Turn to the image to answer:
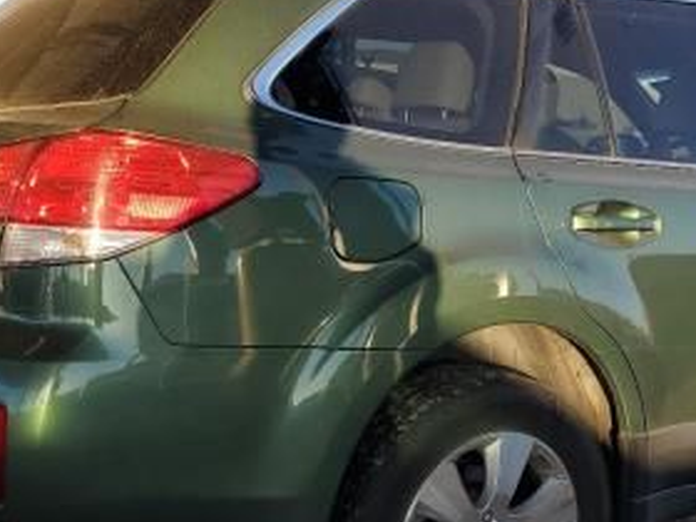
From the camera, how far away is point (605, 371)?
314 centimetres

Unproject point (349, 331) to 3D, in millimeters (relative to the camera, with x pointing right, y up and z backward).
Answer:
(4, -154, -2751)

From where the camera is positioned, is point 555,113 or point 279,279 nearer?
point 279,279

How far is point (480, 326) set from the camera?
292 centimetres

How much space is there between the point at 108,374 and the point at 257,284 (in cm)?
35

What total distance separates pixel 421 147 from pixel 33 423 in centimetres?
104

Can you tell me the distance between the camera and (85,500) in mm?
2575

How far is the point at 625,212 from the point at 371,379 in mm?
834

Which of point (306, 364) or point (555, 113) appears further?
point (555, 113)

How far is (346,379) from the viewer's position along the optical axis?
2.76 metres

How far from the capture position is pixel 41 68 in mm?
3052

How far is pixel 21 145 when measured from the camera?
8.84 feet

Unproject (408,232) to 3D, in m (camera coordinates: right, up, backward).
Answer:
(0.14, 0.06, -2.83)

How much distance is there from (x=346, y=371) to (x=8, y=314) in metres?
0.70

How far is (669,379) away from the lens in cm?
324

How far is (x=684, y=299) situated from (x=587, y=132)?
0.50 meters

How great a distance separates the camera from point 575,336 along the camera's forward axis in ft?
10.1

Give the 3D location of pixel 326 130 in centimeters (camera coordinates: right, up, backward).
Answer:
(-4, 28, -281)

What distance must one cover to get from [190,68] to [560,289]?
39.5 inches

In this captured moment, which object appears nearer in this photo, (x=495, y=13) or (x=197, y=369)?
(x=197, y=369)

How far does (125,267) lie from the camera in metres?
2.56
